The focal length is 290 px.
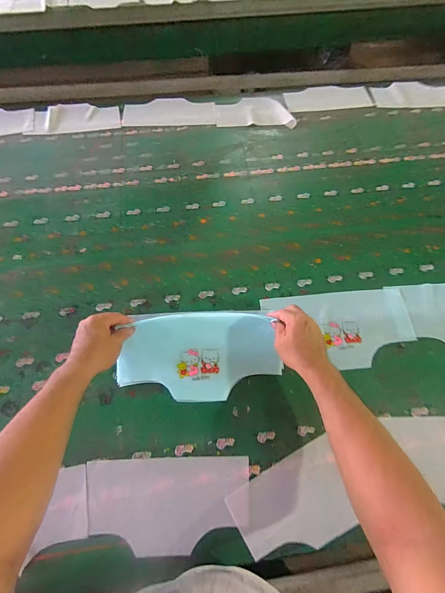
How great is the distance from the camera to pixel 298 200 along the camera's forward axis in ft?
2.533

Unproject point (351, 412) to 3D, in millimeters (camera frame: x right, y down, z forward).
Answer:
(188, 169, 415)

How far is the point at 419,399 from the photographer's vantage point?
563mm

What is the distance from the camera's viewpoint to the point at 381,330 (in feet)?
2.038

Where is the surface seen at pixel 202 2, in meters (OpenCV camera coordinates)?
(-0.089, -1.330, 1.292)

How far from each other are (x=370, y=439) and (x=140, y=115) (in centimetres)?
105.1

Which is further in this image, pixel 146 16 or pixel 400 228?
pixel 146 16

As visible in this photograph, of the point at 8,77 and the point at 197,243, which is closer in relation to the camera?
the point at 197,243

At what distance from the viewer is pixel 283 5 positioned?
4.370ft

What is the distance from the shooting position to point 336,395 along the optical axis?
0.432 m

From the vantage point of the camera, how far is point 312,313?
0.619m

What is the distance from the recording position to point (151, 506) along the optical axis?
19.11 inches

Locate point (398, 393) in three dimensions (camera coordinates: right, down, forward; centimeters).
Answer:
(35.1, 19.3, 56.9)

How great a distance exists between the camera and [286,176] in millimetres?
811

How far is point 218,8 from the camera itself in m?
1.319

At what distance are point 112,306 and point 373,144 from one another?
88.8 centimetres

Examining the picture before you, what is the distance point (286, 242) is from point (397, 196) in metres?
0.357

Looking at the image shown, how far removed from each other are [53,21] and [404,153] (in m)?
1.517

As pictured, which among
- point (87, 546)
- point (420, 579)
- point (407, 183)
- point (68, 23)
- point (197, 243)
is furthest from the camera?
point (68, 23)

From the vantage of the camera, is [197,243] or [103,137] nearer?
[197,243]

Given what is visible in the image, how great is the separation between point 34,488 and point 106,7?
5.806 ft

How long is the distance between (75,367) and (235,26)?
1.734 m

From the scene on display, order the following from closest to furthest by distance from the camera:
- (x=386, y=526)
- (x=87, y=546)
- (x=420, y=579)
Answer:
(x=420, y=579), (x=386, y=526), (x=87, y=546)
